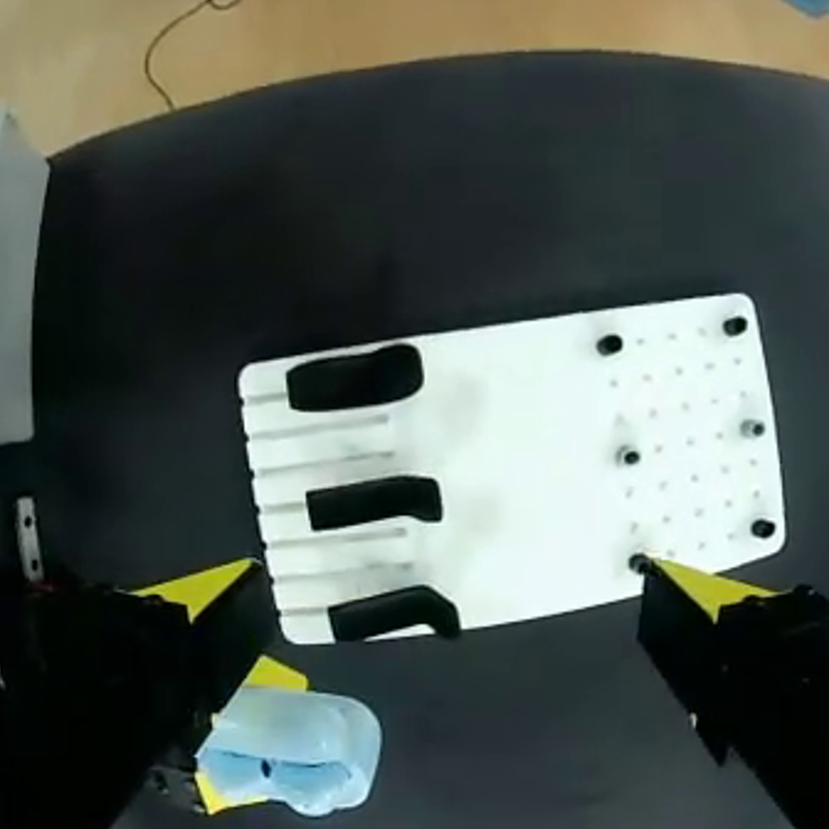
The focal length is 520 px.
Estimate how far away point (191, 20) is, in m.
1.105
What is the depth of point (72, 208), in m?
0.279
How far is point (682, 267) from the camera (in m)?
0.287
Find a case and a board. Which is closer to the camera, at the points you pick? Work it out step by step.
Case: at (294, 756), depth ≈ 8.8 cm
Board: at (529, 440), depth ≈ 26.8 cm
Comparison: 8.8 < 26.8
Closer: case
